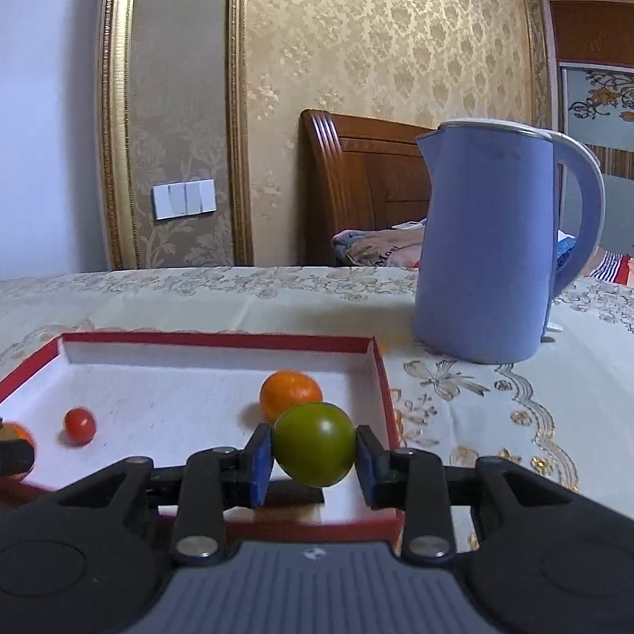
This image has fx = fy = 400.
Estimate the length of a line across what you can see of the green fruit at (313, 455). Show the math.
Real span ≈ 3.0 cm
Edge pixels: (313, 402), (313, 486)
Span in the image = 486 - 402 = 84 px
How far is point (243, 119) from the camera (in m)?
0.981
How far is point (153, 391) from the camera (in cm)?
32.0
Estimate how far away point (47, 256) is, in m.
0.857
